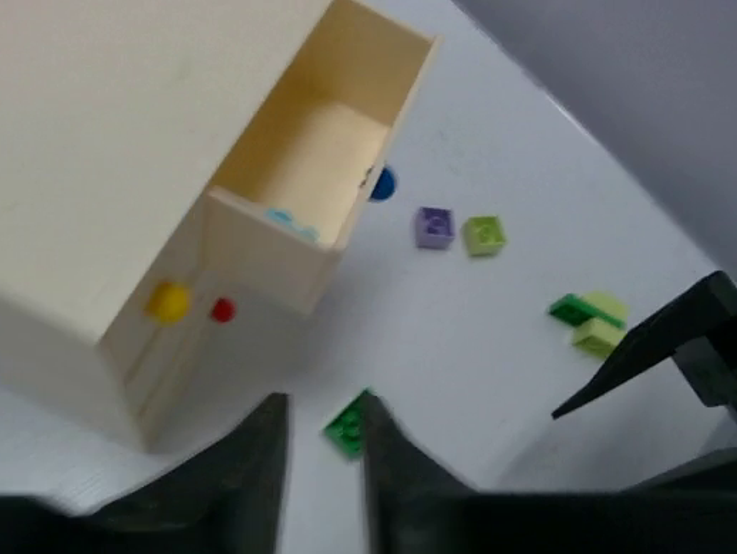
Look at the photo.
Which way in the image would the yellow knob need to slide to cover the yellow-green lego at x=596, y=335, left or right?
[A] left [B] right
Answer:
B
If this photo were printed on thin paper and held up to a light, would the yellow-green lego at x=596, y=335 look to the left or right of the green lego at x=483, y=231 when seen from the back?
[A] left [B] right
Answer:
A
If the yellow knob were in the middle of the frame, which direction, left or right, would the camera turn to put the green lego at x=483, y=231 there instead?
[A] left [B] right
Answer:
B
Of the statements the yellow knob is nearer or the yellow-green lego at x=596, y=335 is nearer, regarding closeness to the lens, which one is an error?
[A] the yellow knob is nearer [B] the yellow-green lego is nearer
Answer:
B
